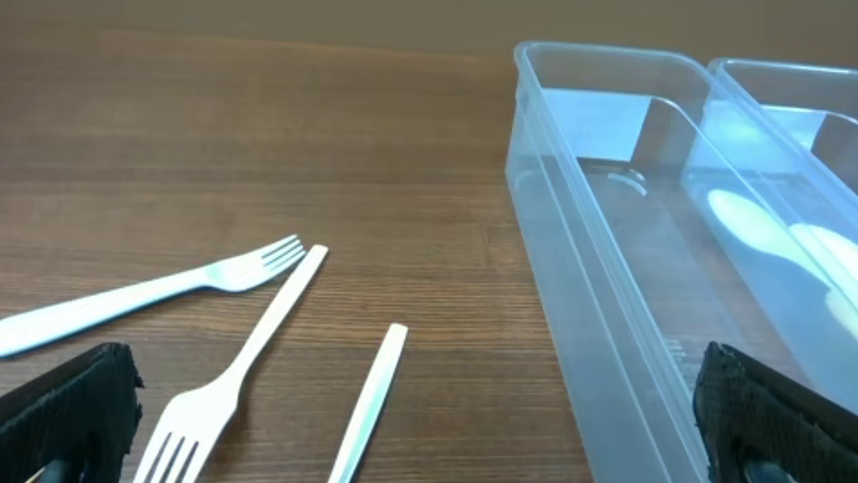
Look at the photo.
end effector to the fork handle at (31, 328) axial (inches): 5.8
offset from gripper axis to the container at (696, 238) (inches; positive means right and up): (7.5, -5.8)
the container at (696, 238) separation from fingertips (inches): 14.1
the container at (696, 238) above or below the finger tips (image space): above
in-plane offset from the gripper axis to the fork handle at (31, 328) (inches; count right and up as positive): (-7.4, -4.9)
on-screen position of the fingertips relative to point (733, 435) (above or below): above
